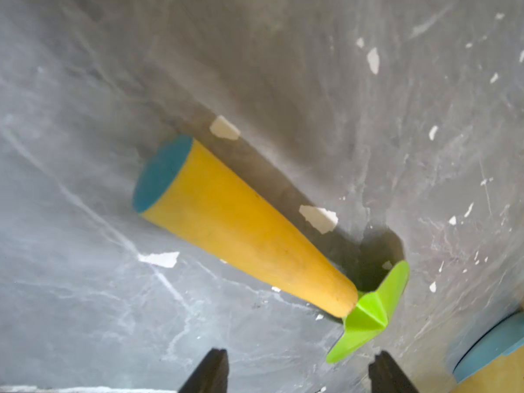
(1) What planar move lines the claw up with the shovel at pixel (249,228), no forward motion? Reply in plain English.
Solution: 0.013 meters to the left and 0.040 meters up in the tool frame.
(2) How far forward until the jaws are level with the shovel at pixel (249,228)? Tell me briefly.
Solution: Around 0.015 meters forward.
